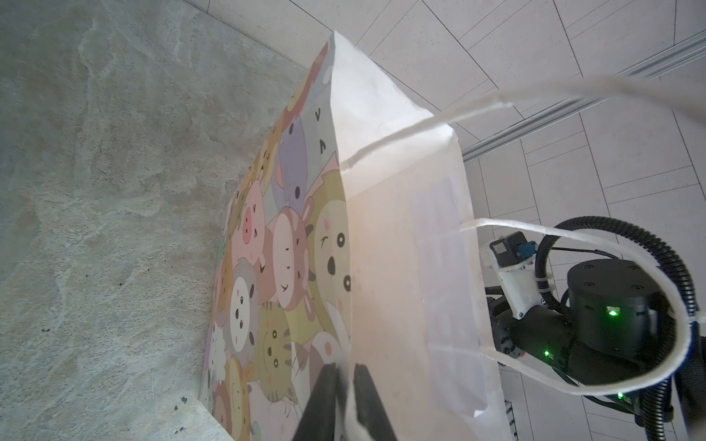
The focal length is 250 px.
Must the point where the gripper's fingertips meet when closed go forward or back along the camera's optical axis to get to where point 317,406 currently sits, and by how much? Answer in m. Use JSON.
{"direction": "back", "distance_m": 0.025}

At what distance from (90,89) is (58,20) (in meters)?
0.073

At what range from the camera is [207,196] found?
1.049 feet

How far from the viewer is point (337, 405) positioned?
7.8 centimetres

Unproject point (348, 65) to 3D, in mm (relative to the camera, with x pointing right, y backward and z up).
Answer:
(2, -119, 76)

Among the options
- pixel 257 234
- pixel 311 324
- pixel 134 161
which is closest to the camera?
pixel 311 324

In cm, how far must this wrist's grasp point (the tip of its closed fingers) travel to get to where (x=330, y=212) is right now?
5.8

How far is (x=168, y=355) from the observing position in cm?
26.3

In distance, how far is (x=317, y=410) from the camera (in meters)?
0.067

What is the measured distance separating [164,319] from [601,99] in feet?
3.374

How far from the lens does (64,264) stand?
0.229 metres

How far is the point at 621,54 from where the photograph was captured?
0.541 m

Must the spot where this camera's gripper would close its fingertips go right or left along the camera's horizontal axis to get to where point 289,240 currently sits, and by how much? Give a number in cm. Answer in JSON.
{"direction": "left", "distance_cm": 2.6}

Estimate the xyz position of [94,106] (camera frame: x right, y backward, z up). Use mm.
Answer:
(-271, -267, 129)

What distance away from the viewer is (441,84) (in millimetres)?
592

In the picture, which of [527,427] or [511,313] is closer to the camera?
[511,313]

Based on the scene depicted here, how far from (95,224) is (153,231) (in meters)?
0.047

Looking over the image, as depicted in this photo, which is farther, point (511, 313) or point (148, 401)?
point (511, 313)

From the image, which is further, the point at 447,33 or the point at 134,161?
the point at 447,33

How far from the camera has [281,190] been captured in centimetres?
13.8

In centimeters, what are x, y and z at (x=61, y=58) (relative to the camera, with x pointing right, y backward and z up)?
(-29.6, -25.8, 17.2)

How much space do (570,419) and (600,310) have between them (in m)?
0.640

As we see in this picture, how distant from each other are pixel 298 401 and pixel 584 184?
873mm

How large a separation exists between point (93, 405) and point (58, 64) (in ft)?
1.056

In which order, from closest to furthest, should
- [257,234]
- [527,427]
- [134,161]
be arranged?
1. [257,234]
2. [134,161]
3. [527,427]

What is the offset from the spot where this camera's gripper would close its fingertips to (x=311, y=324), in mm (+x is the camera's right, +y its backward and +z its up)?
(-12, -3, 17)

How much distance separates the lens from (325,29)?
44.2 cm
